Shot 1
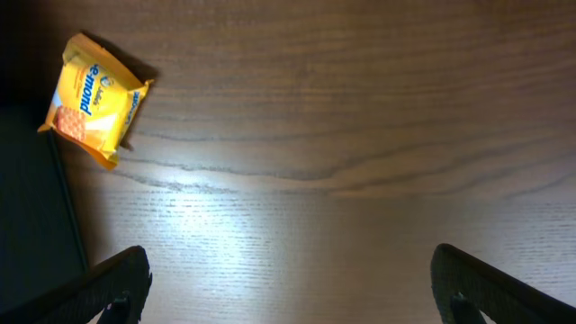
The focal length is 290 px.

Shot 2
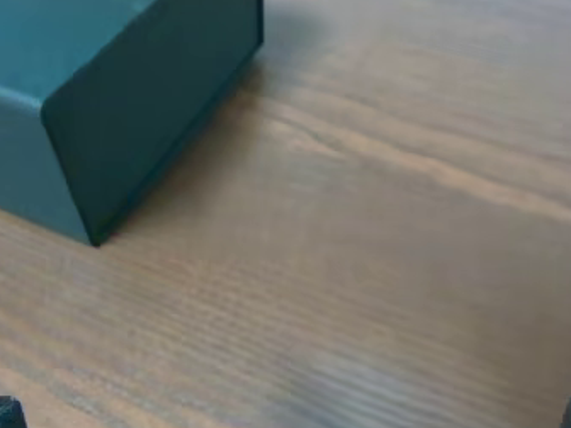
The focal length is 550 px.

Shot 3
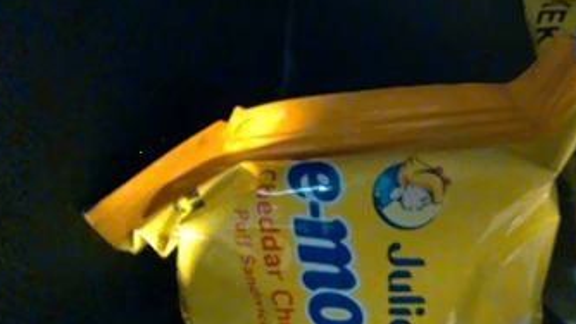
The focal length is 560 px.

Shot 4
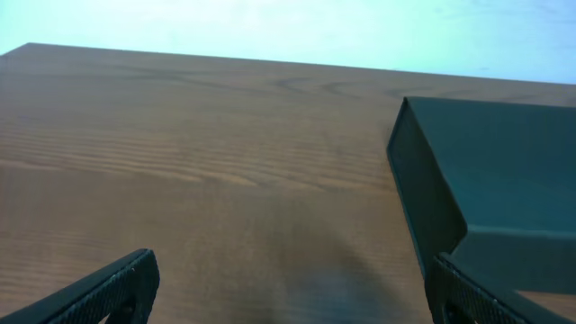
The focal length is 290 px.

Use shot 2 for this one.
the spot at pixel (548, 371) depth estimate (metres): 0.214
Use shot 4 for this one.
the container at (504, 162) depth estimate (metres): 0.249
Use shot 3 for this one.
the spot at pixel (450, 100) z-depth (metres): 0.064
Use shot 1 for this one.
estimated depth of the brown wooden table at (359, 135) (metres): 0.230
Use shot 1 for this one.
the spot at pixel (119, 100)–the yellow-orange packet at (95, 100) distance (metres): 0.017
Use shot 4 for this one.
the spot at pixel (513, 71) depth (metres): 0.599
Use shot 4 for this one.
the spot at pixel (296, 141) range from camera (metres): 0.391
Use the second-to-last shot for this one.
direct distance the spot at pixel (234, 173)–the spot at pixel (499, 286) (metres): 0.035
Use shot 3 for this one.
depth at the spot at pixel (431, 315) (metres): 0.068
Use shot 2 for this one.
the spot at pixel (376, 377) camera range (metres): 0.211
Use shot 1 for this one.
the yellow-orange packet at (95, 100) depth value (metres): 0.204
